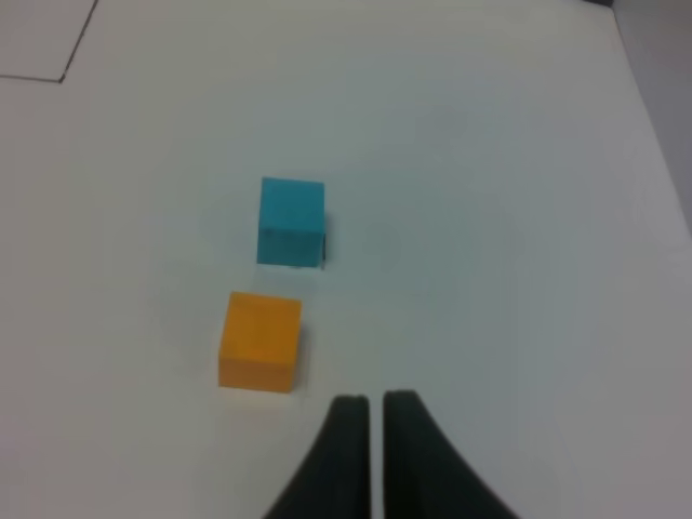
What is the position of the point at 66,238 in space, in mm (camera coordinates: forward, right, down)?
(414, -175, -16)

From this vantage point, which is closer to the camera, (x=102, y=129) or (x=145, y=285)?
(x=145, y=285)

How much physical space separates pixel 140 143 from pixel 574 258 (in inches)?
12.57

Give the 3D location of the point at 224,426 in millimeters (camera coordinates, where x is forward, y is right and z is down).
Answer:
(358, -65, 89)

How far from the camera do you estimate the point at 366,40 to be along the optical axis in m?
0.579

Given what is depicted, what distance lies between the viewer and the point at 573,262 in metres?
0.458

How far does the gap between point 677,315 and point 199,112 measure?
36.9 centimetres

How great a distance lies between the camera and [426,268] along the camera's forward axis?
0.439 metres

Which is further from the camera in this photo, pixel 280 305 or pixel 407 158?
pixel 407 158

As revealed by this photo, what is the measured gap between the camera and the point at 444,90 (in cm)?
55.3

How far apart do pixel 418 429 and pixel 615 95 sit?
55.4 cm

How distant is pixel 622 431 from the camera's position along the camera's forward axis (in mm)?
385

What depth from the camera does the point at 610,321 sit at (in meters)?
0.432

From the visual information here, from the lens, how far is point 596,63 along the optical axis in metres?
0.601

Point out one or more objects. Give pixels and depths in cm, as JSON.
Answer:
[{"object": "orange cube", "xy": [260, 342], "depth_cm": 34.9}, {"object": "cyan-blue cube", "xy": [291, 220], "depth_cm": 39.6}]

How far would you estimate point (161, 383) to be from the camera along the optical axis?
36.7 centimetres

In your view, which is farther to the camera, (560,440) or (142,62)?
(142,62)

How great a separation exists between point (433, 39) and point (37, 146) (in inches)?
13.62
